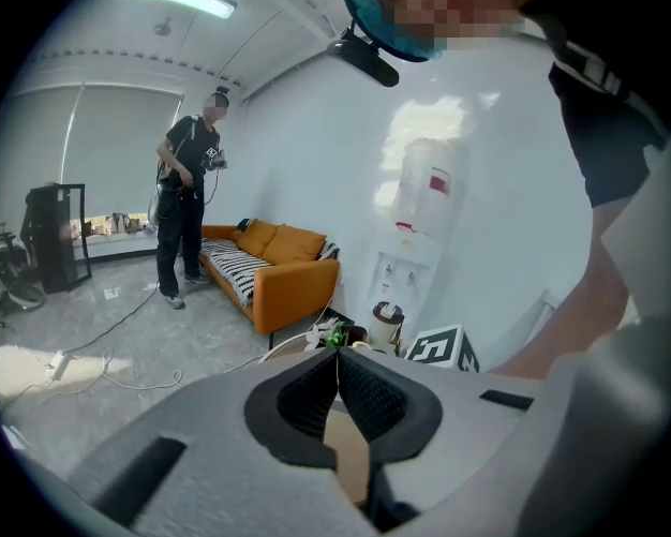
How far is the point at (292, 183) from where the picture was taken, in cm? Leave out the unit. 146.6
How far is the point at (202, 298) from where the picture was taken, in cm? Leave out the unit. 120.6
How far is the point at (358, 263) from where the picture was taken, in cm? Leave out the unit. 119.3
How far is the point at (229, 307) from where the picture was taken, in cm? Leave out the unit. 122.2
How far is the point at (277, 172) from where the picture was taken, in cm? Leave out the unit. 157.1
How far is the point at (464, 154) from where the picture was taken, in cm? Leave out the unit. 67.8
